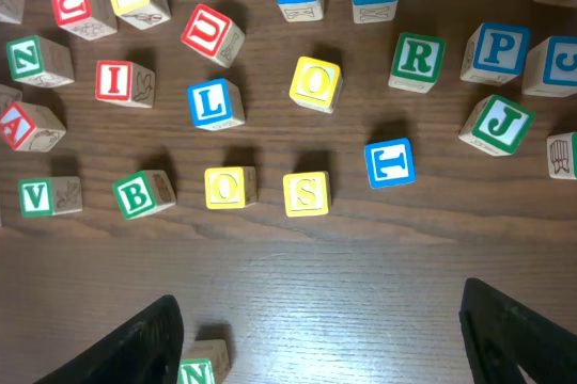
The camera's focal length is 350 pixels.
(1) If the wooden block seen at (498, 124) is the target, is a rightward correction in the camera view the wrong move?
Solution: no
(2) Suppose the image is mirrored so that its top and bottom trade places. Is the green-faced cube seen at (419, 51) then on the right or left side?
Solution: right
